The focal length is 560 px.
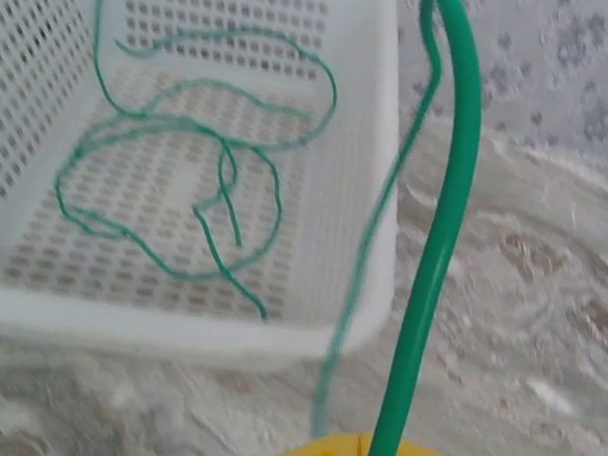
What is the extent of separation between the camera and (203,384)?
0.322m

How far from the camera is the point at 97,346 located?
0.327m

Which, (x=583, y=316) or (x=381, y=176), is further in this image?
(x=583, y=316)

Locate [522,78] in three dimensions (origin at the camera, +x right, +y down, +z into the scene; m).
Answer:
(0.194, -0.133, 0.486)

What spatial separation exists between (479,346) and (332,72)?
260 mm

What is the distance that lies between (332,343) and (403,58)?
0.346 meters

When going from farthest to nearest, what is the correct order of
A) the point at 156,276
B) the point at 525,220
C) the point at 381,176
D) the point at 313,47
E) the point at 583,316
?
the point at 313,47 > the point at 525,220 > the point at 583,316 > the point at 156,276 > the point at 381,176

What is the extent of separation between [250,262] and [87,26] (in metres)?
0.248

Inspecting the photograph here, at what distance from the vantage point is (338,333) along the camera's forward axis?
0.232m

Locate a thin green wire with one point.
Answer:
(445, 198)

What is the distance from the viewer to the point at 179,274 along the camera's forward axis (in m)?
0.361

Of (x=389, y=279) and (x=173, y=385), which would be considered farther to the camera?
(x=173, y=385)

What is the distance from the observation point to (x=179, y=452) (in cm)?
29.5

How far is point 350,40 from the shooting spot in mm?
453

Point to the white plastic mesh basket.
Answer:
[104,308]

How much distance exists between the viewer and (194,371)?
32.6cm

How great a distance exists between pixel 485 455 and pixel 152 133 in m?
0.329

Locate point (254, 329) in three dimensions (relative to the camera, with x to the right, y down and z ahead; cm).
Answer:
(-2.0, 4.2, 22.8)

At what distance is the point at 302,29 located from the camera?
475 mm
